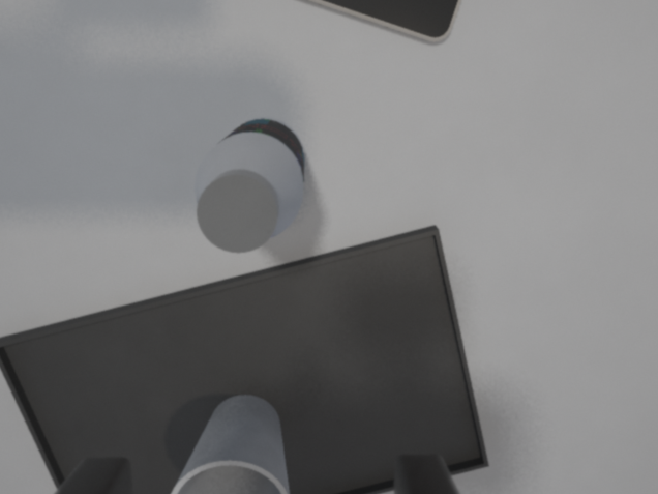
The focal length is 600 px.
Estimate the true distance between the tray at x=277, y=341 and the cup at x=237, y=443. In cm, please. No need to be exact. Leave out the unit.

8

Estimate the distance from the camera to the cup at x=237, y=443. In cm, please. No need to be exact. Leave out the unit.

35

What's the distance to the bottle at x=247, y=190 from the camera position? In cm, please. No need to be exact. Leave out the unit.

22

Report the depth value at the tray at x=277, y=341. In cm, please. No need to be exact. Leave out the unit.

41

